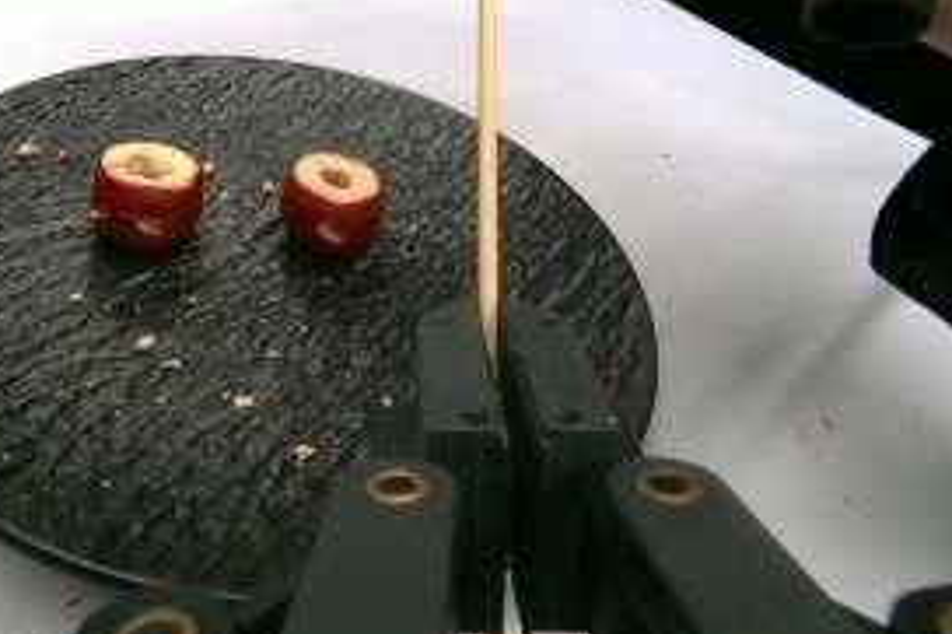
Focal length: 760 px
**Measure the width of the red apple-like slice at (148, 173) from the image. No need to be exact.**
I'd put it at 28 millimeters.

